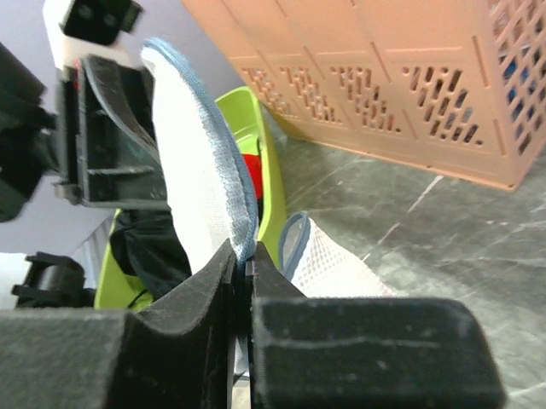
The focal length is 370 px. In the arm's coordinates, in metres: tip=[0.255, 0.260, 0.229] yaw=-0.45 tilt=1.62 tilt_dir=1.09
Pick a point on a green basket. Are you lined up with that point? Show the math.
Green basket: at (120, 285)
Going straight down, the gripper lands at: (244, 249)
Gap right in the picture ≈ -0.337 m
Gap up in the picture ≈ 0.179 m, after correcting for the viewing angle (in raw pixels, the point is below the landing spot)
Picture right, in the arm's axes = (cos(yaw), sin(yaw)) = (cos(-0.45), sin(-0.45)) = (0.900, -0.435)
Picture up, in the arm's axes = (-sin(yaw), cos(yaw)) = (0.435, 0.900)
Move = gap right × picture right + gap up × picture up = -0.337 × (0.900, -0.435) + 0.179 × (0.435, 0.900) = (-0.225, 0.308) m
Target = tip + move = (0.255, 0.260) + (-0.225, 0.308) = (0.030, 0.568) m
Length of the move = √((-0.225)² + 0.308²) = 0.381 m
Lined up (within 0.02 m)? 0.381 ≥ 0.02, so no
